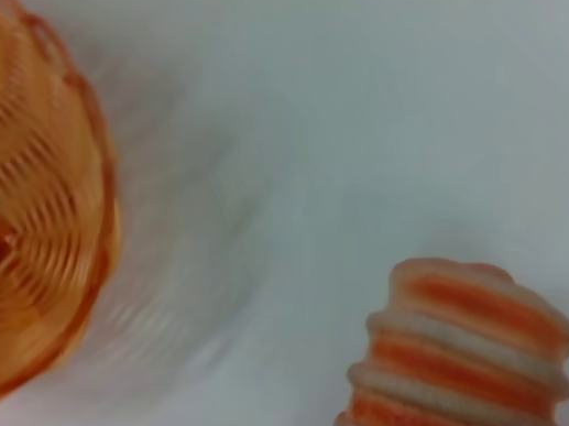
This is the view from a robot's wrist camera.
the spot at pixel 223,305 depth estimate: 24.5 cm.
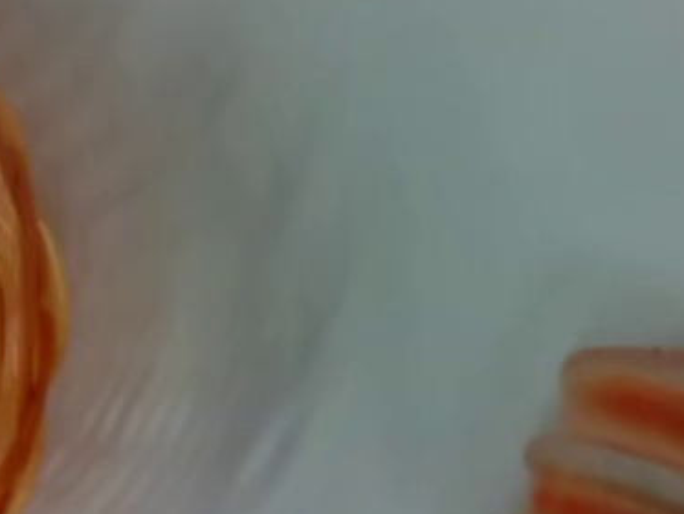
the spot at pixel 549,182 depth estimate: 22.8 cm.
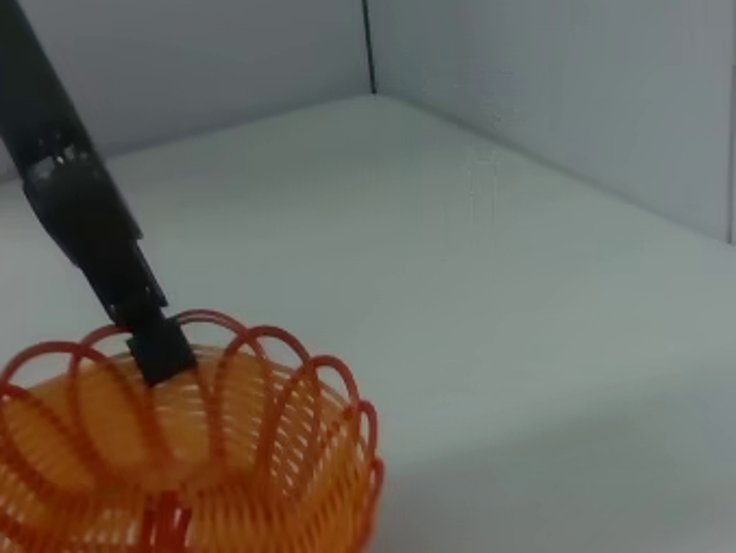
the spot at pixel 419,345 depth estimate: 59.2 cm.
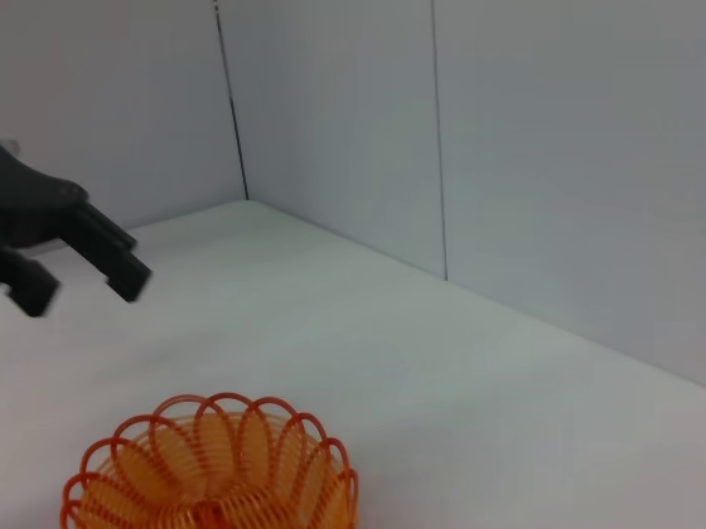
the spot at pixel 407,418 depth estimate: 48.8 cm.
